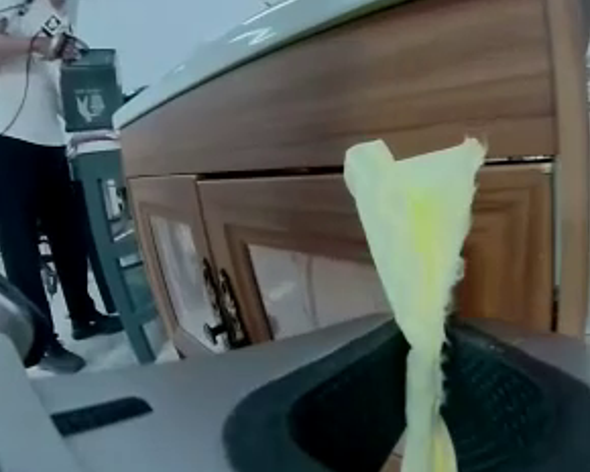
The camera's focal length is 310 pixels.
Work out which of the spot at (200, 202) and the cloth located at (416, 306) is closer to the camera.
cloth located at (416, 306)
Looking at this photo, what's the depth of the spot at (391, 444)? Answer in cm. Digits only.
9.8
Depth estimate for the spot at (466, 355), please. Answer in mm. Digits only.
76
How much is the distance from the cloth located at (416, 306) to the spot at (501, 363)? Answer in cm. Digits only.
2.9
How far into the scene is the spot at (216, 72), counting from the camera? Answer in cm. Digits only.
21.4
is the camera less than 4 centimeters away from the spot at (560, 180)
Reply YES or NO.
NO.
